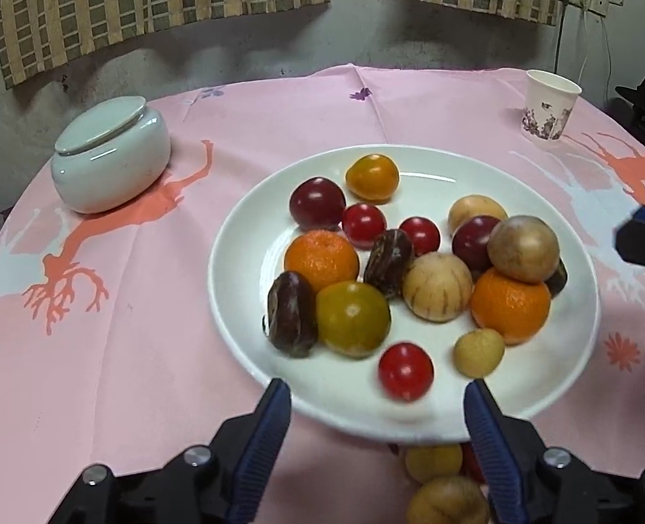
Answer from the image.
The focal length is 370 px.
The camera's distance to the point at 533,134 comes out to 38 cm.
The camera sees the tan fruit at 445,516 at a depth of 12 cm.
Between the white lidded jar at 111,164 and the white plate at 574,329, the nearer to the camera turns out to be the white plate.
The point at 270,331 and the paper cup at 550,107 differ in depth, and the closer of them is the point at 270,331.
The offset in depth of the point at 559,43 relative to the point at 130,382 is 65 cm.
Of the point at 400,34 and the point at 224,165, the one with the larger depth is the point at 400,34.
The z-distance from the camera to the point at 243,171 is 34 cm.
